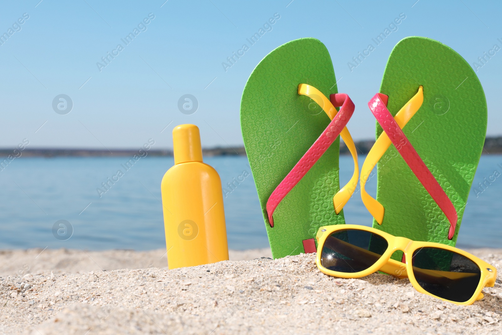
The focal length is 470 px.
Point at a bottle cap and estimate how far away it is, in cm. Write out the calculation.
Position in the image: (187, 144)
Opposite edges: (184, 124), (188, 161)
Span in the image = sqrt((188 - 184)^2 + (161 - 124)^2) = 37 px
Real span ≈ 3.3 cm
Depth = focal length * real span / span in the image = 470 * 3.3 / 37 = 41.9 cm
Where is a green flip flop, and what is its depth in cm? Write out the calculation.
Position in the image: (430, 139)
Opposite edges: (397, 258), (436, 41)
Span in the image = sqrt((436 - 397)^2 + (258 - 41)^2) = 220 px
Real span ≈ 21.7 cm
Depth = focal length * real span / span in the image = 470 * 21.7 / 220 = 46.4 cm
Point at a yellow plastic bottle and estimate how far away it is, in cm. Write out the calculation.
Position in the image: (193, 205)
Opposite edges: (185, 124), (198, 264)
Span in the image = sqrt((198 - 185)^2 + (264 - 124)^2) = 141 px
Real span ≈ 12.2 cm
Depth = focal length * real span / span in the image = 470 * 12.2 / 141 = 40.7 cm
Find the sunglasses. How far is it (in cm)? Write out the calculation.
Position in the image: (415, 263)
Opposite edges: (316, 238), (493, 283)
Span in the image = sqrt((493 - 316)^2 + (283 - 238)^2) = 183 px
Real span ≈ 14.1 cm
Depth = focal length * real span / span in the image = 470 * 14.1 / 183 = 36.2 cm
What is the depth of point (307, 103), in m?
0.476
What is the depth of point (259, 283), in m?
0.343
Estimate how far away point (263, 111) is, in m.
0.466
